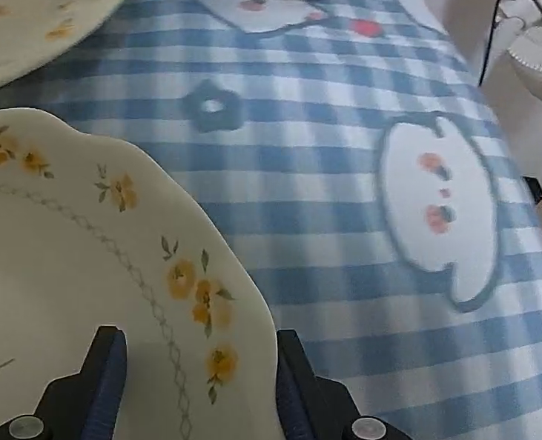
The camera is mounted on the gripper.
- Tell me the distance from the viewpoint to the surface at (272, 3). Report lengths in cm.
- Estimated at 27.0 cm.
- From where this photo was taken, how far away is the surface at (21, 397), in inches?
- I'd say 4.4 in.
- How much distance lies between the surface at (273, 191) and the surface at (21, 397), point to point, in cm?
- Looks like 12.4 cm.
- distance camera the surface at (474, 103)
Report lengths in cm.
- Close to 25.8 cm.
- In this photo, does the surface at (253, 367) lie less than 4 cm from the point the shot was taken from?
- no
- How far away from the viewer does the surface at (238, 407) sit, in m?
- The surface at (238, 407) sits about 0.099 m away.
